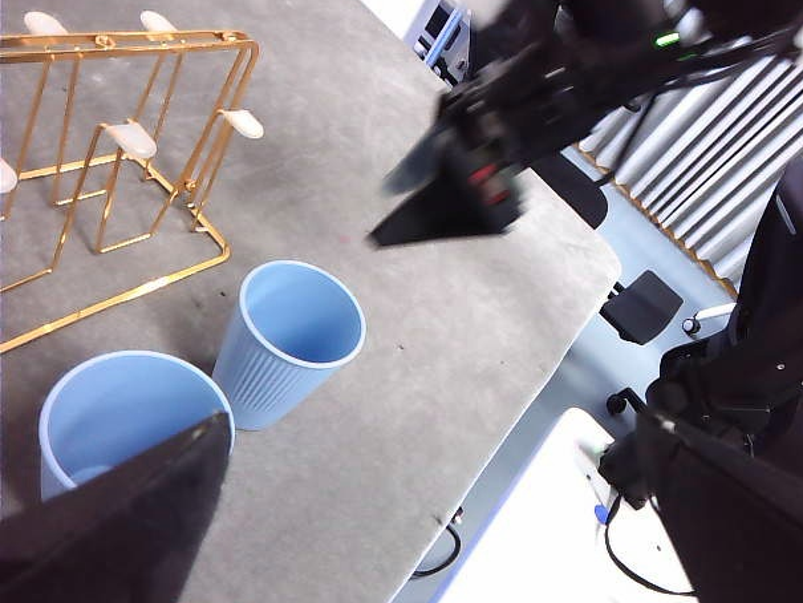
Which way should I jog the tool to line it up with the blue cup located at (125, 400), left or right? left
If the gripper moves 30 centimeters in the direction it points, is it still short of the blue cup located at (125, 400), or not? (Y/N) N
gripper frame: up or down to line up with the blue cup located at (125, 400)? down
